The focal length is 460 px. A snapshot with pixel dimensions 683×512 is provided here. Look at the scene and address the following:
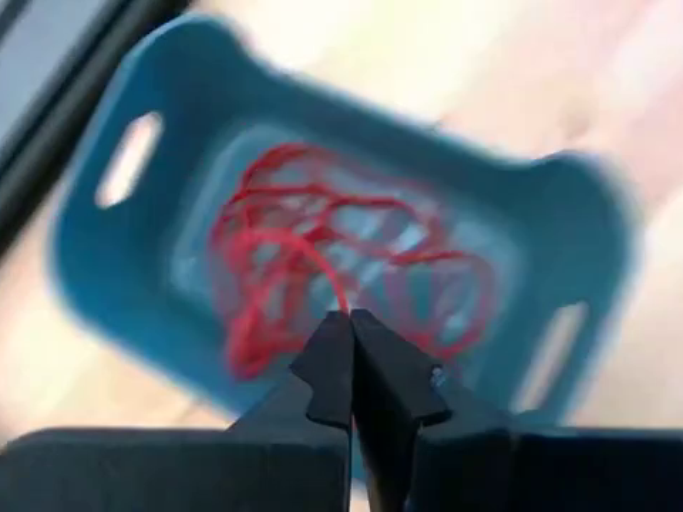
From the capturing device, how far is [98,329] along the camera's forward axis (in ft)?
0.432

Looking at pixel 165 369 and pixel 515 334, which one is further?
pixel 515 334

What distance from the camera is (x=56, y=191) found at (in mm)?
206

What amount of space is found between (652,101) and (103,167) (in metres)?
0.198

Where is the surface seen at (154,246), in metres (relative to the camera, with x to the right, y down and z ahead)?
(-0.076, -0.004, 0.181)

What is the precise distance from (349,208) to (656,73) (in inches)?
4.89

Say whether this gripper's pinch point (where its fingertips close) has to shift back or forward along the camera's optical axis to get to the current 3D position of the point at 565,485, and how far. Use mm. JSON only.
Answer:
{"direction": "back", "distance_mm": 73}

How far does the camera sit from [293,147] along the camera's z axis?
0.633ft

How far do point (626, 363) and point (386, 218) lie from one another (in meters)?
0.100

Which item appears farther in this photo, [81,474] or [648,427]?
[648,427]

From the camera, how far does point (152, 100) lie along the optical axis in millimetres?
153

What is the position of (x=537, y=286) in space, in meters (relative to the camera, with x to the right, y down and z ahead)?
(0.067, 0.011, 0.164)

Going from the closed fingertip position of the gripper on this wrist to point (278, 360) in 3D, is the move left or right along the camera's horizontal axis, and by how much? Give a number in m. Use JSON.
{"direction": "left", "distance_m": 0.027}

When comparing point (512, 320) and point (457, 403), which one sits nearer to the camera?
point (457, 403)

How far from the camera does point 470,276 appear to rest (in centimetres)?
17.9

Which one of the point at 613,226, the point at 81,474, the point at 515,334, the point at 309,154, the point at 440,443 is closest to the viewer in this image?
the point at 81,474

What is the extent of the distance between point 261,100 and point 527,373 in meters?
0.136

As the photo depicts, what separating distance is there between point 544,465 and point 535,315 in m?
0.130

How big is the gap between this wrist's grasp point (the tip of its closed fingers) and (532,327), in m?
0.075

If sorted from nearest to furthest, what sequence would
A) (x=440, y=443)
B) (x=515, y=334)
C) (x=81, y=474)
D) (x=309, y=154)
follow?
(x=81, y=474)
(x=440, y=443)
(x=515, y=334)
(x=309, y=154)

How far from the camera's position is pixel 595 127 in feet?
0.591

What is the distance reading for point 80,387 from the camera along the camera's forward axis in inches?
7.67

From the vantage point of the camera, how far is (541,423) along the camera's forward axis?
121 millimetres

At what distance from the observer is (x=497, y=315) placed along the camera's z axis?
0.569ft

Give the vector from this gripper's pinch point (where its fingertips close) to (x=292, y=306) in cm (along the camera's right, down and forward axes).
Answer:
(-2.2, 0.0, 7.5)

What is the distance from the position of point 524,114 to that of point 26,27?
4.664 ft

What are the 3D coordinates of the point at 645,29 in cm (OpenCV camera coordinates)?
(11.4, -8.6, 18.2)
